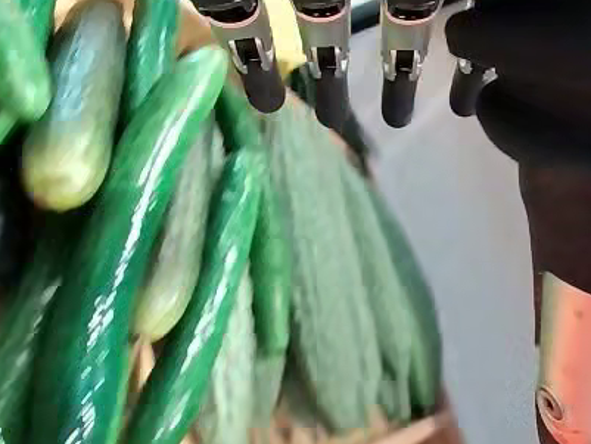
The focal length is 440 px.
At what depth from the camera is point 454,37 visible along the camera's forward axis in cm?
6.8

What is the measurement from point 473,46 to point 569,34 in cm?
1.6

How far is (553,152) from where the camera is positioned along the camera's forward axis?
6.2cm

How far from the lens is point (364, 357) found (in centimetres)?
43.4

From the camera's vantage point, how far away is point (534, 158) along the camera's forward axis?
0.215 ft

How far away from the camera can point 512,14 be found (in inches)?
2.18

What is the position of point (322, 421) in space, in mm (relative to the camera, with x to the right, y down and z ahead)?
(24, 176, 397)

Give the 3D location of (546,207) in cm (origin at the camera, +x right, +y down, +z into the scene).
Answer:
(4.4, -0.3, 7.3)

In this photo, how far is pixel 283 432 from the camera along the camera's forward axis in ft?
1.20

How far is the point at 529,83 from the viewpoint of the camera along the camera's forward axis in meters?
0.06

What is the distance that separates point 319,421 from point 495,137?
1.235 feet

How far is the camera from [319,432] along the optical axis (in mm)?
395

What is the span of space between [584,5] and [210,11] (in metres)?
0.09
